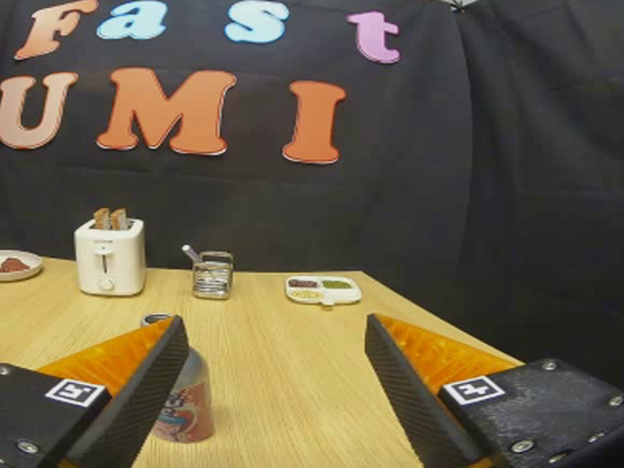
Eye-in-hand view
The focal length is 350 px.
less depth (the bottle at (185,408) vs the table at (280,400)) = The bottle
closest to lens, the white divided dish at (322,291) or the surface at (110,327) = The surface at (110,327)
estimated depth of the surface at (292,147) = 941mm
camera depth of the round plate at (1,265) = 602mm
camera-to-white boxy toaster at (110,258) distance = 606mm
nearer to lens (the surface at (419,229) / the surface at (559,197)) = The surface at (559,197)
